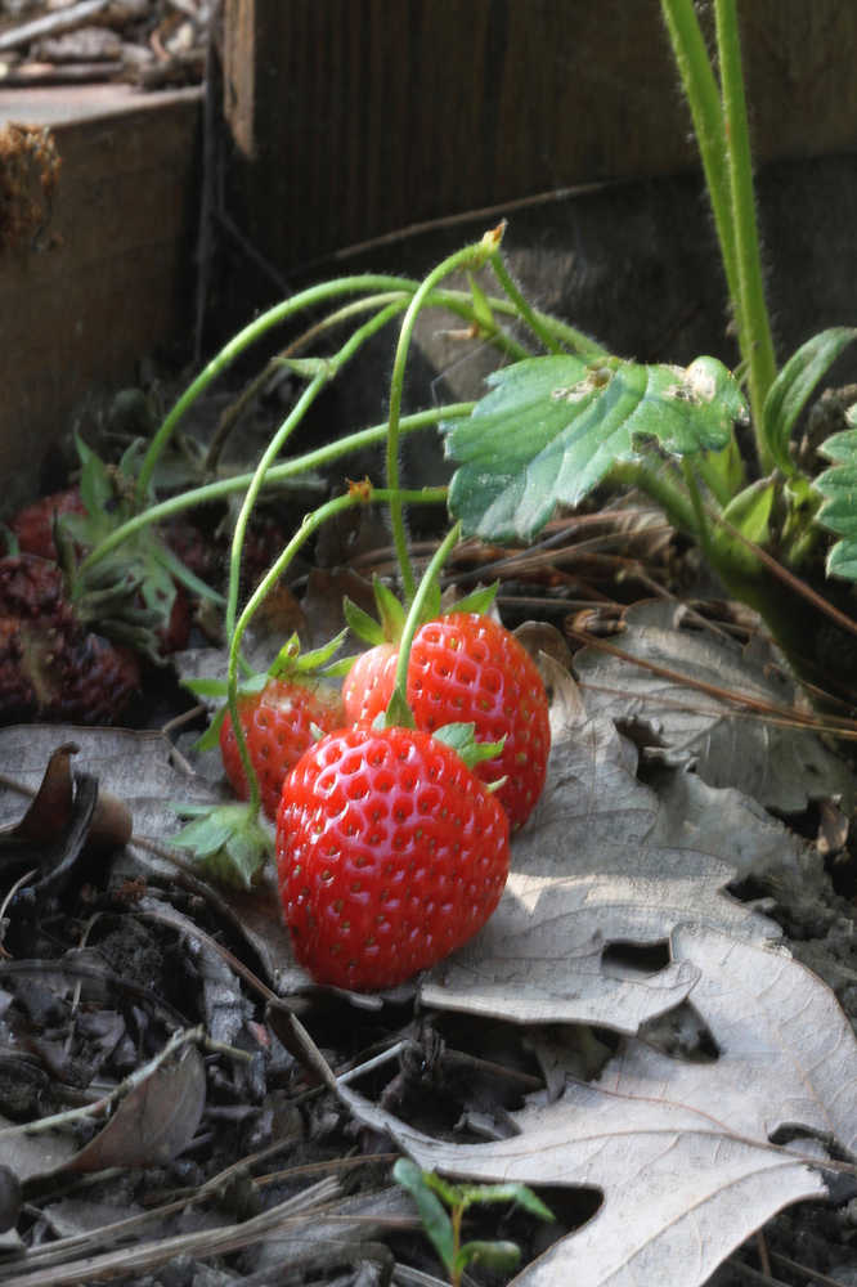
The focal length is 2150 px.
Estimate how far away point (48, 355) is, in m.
0.365
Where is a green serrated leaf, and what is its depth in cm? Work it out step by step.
Location: (575, 434)
Edges: (452, 480), (732, 380)
Apparent span = √((732 - 452)² + (480 - 380)²) = 297 px
Real span ≈ 3.8 cm
Distance from the camera = focal length × real span / apparent span = 2150 × 3.8 / 297 = 27.5 cm
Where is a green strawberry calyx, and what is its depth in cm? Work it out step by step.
Location: (276, 671)
Edges: (194, 743), (344, 641)
Apparent span = √((344 - 194)² + (743 - 641)²) = 181 px
Real span ≈ 2.4 cm
Distance from the camera = focal length × real span / apparent span = 2150 × 2.4 / 181 = 28.5 cm
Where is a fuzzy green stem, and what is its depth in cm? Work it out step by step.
Location: (273, 472)
Edges: (80, 565), (474, 403)
Apparent span = √((474 - 80)² + (565 - 403)²) = 426 px
Real span ≈ 6.0 cm
Distance from the camera = focal length × real span / apparent span = 2150 × 6.0 / 426 = 30.3 cm
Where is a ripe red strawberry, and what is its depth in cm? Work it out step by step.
Location: (385, 856)
Edges: (364, 990), (405, 730)
Apparent span = √((405 - 364)² + (990 - 730)²) = 263 px
Real span ≈ 3.2 cm
Distance from the camera = focal length × real span / apparent span = 2150 × 3.2 / 263 = 26.2 cm
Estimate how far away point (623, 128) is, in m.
0.375
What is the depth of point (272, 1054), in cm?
25.5
